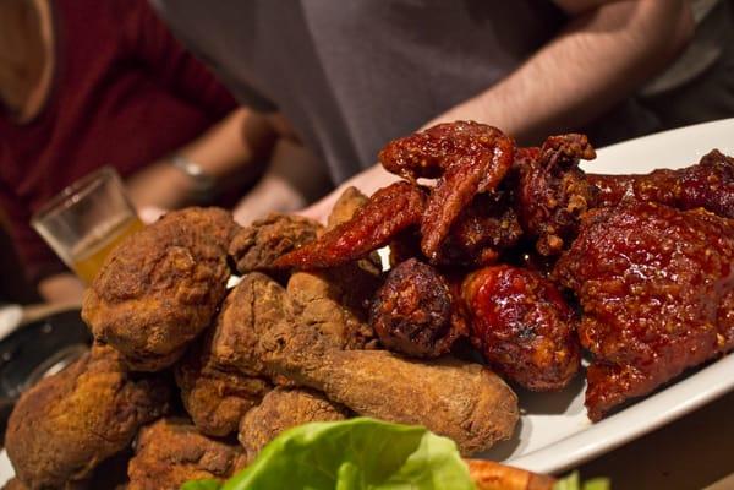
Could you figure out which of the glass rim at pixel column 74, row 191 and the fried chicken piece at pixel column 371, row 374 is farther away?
glass rim
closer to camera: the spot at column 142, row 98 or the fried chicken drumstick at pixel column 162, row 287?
fried chicken drumstick at pixel column 162, row 287
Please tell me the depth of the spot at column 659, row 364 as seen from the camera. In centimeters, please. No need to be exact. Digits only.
39
